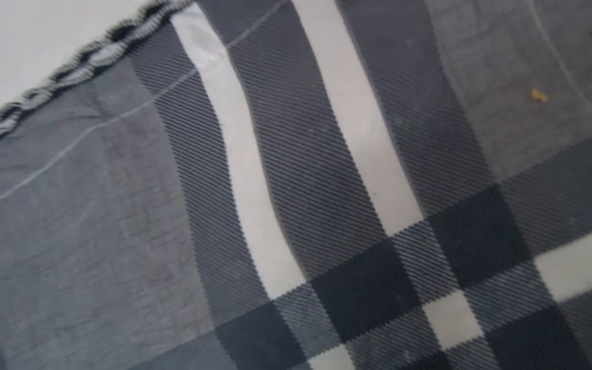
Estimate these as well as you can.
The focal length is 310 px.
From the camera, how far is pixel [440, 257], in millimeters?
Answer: 92 mm.
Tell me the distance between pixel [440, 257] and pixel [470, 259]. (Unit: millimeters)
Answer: 9 mm.
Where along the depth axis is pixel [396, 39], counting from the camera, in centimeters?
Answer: 11 cm.
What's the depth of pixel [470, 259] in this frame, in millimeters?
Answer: 89 mm.
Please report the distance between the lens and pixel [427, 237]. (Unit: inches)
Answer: 4 in.
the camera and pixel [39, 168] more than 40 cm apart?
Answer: No.
